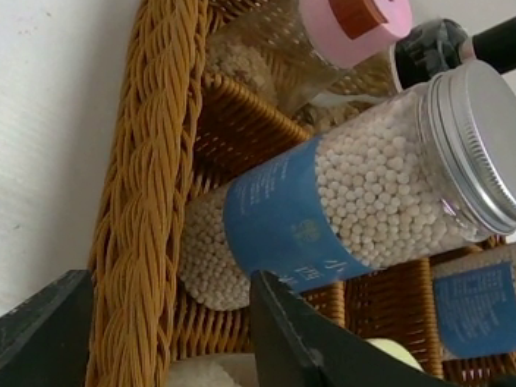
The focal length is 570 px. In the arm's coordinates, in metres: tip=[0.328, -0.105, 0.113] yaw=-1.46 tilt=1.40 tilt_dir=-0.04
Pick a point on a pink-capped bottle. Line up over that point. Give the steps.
Pink-capped bottle: pixel (293, 46)
Where the gripper would land: (7, 352)
Offset right in the picture ≈ 0.090 m
Offset up in the picture ≈ 0.149 m
Picture right, in the arm's axes = (cos(yaw), sin(yaw)) = (cos(-1.46), sin(-1.46)) = (0.111, -0.994)
Picture up, in the arm's axes = (-sin(yaw), cos(yaw)) = (0.994, 0.111)
Move = offset right · picture right + offset up · picture up = 0.090 · (0.111, -0.994) + 0.149 · (0.994, 0.111) = (0.158, -0.073) m
New position = tip + move = (0.328, -0.105) + (0.158, -0.073) = (0.486, -0.178) m
Length of the move = √(0.158² + (-0.073)²) = 0.174 m
Lined up to begin with (within 0.02 m)? 0.174 ≥ 0.02, so no
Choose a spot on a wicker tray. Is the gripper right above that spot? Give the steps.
Wicker tray: pixel (192, 129)
Where the gripper would land: (7, 352)
Offset right in the picture ≈ 0.039 m
Offset up in the picture ≈ 0.086 m
Picture right, in the arm's axes = (cos(yaw), sin(yaw)) = (cos(-1.46), sin(-1.46)) = (0.111, -0.994)
Picture up, in the arm's axes = (-sin(yaw), cos(yaw)) = (0.994, 0.111)
Move = offset right · picture right + offset up · picture up = 0.039 · (0.111, -0.994) + 0.086 · (0.994, 0.111) = (0.090, -0.029) m
New position = tip + move = (0.328, -0.105) + (0.090, -0.029) = (0.418, -0.134) m
Length of the move = √(0.090² + (-0.029)²) = 0.095 m
Lined up (within 0.02 m)? 0.095 ≥ 0.02, so no
